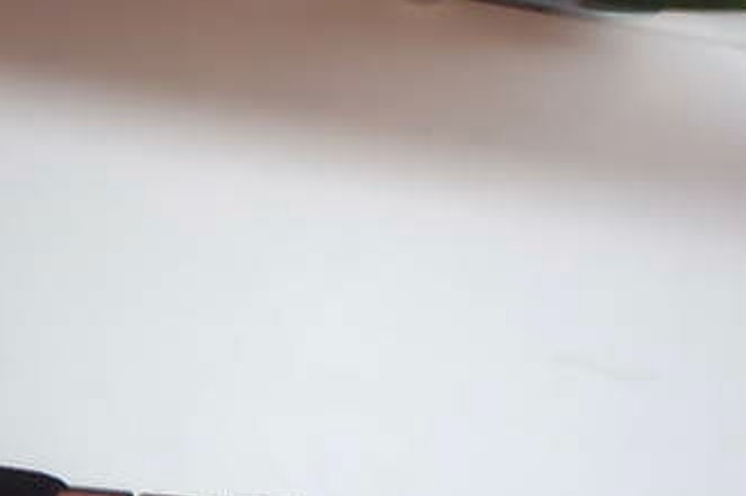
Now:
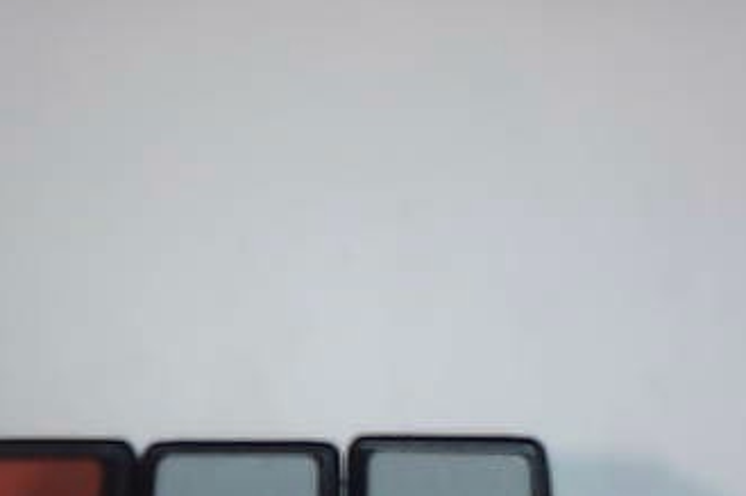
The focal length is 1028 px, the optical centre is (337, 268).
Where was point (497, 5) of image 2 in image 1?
[347, 222]
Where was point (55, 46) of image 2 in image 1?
[62, 206]
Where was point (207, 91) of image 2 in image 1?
[160, 249]
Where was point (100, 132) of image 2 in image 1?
[88, 266]
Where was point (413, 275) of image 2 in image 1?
[277, 379]
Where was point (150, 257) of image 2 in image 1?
[114, 348]
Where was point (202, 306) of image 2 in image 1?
[145, 383]
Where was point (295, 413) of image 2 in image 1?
[196, 453]
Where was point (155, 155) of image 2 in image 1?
[123, 285]
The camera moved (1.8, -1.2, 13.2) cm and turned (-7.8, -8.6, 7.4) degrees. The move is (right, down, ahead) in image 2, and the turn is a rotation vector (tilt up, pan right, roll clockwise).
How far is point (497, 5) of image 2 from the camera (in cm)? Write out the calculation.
Same point in image 1: (347, 222)
Lens distortion: small
Without the rotation = (347, 222) rotated by (7.8, 8.6, -7.4) degrees = (488, 68)
Parallax in y = 68 - 5 = 63 px
Pixels from centre = 68 - 268 = -200 px
Depth = (focal length * move down - pixels from centre * move ahead) / parallax = (1028 * (-1.2) - (-200) * 13.2) / 63 = (-1233.6 - (-2640)) / 63 = 1406.4 / 63 = 22.3 cm
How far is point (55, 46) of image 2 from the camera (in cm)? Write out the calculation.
Same point in image 1: (62, 206)
Lens distortion: small
Without the rotation = (62, 206) rotated by (7.8, 8.6, -7.4) degrees = (205, 93)
Parallax in x = 205 - 55 = 150 px
Pixels from centre = 205 - 337 = -132 px
Depth = (focal length * move right - pixels from centre * move ahead) / parallax = (1028 * 1.8 - (-132) * 13.2) / 150 = (1850.4 - (-1742.4)) / 150 = 3592.8 / 150 = 24.0 cm
